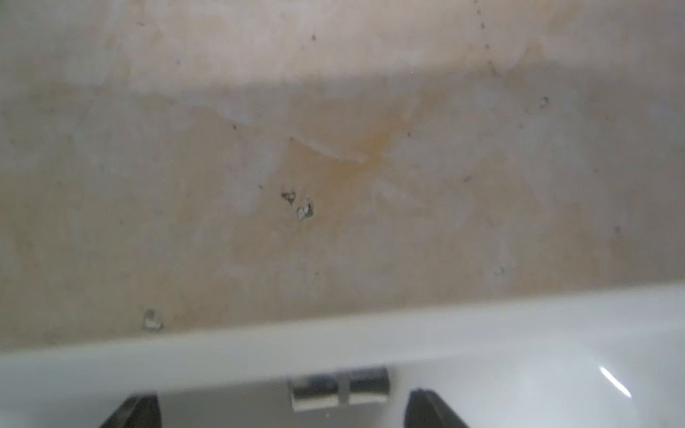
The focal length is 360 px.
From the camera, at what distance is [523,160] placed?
0.12 meters

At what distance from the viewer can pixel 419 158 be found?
0.12m

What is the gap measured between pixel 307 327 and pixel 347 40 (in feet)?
0.27

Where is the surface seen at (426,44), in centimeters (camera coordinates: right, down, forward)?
(2.6, -5.1, 11.8)

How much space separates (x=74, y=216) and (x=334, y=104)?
8.2 cm

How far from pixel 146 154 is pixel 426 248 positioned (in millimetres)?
89

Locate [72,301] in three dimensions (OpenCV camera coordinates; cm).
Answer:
(-7.6, 2.3, 9.2)

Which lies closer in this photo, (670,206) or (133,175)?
(133,175)

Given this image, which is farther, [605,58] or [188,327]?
[605,58]

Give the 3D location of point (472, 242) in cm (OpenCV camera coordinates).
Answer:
(4.0, 0.8, 12.1)

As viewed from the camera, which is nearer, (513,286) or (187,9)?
(187,9)

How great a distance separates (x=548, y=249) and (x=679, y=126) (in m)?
0.06

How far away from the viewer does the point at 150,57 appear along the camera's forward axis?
0.321ft

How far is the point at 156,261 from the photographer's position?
0.10 m

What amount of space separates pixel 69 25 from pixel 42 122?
28 mm

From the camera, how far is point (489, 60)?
123mm

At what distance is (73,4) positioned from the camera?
0.09 meters

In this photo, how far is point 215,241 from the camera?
0.334ft

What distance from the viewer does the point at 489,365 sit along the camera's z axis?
12.2cm

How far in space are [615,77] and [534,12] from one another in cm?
3.5

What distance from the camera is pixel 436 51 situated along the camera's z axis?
4.67 inches
